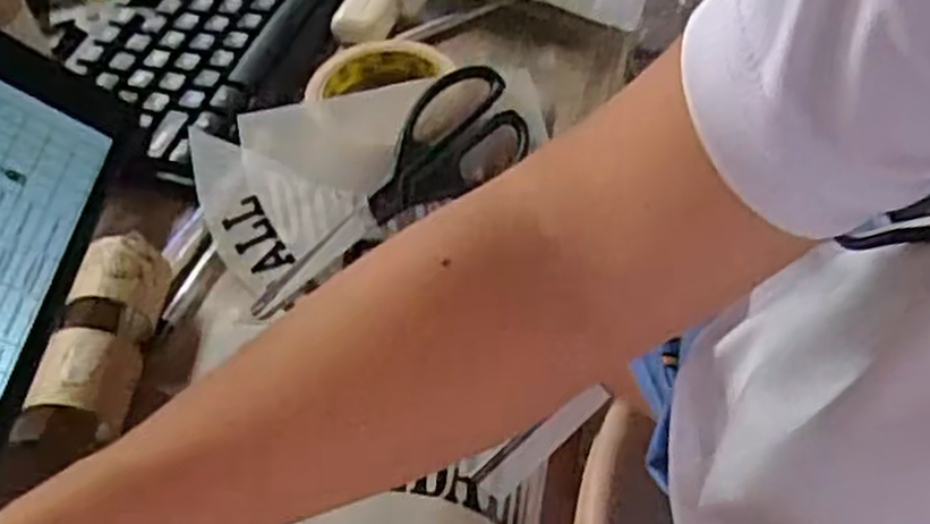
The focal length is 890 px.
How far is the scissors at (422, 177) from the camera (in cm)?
50.8
